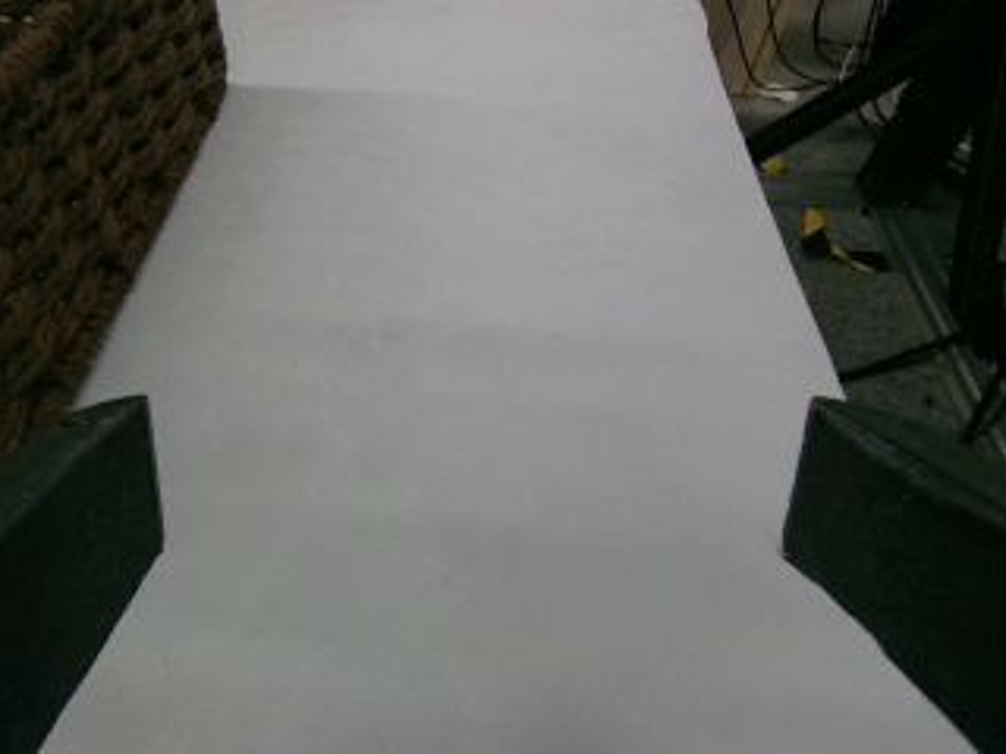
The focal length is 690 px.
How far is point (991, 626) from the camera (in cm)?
6.3
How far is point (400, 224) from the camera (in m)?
0.228
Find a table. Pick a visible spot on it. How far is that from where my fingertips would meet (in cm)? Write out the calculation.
Where the fingertips would meet: at (464, 416), depth ≈ 11.2 cm
Table: at (469, 315), depth ≈ 20.1 cm
Forward = object depth - fingertip depth = 20.1 - 11.2 = 8.9 cm
Right of the fingertips ≈ 0.9 cm
Down from the fingertips ≈ -2.4 cm
Total distance = √(forward² + right² + down²) = √(8.9² + 0.9² + (-2.4)²) = 9.3 cm
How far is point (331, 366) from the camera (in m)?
0.190
